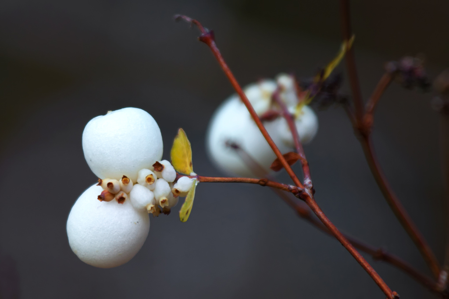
length (the pair of white berry at (116, 188)) (centimeters) ... 2.3
the thin twig at (320, 226) size along longest axis (centimeters) ... 4.9
the white berry at (105, 230) - width (centimeters) ... 1.1
